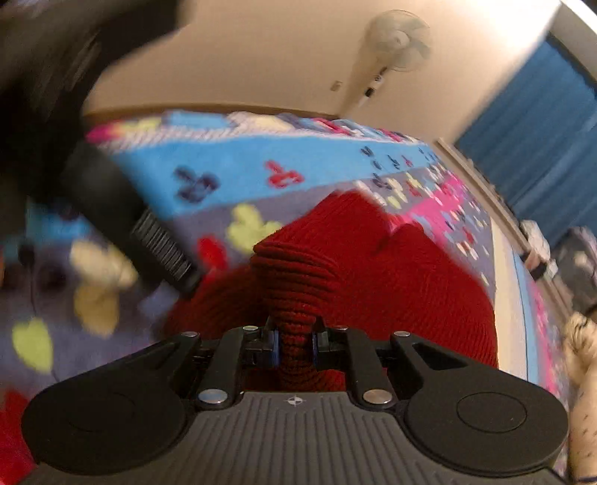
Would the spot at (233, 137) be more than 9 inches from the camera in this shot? Yes
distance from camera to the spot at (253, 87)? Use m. 1.289 meters
